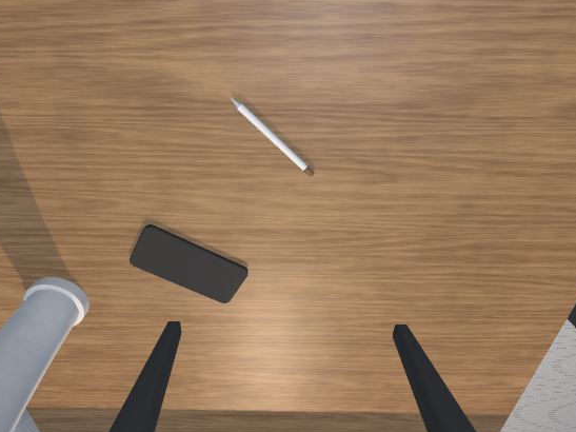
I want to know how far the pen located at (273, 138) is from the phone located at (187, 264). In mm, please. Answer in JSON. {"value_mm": 224}
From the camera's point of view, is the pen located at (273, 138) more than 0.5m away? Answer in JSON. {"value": false}
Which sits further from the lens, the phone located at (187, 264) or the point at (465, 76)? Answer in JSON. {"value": "phone located at (187, 264)"}
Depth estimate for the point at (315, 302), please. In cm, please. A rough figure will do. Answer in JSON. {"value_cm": 55}
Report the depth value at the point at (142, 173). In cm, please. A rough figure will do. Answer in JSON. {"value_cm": 43}
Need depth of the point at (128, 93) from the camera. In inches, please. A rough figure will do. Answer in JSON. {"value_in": 15}
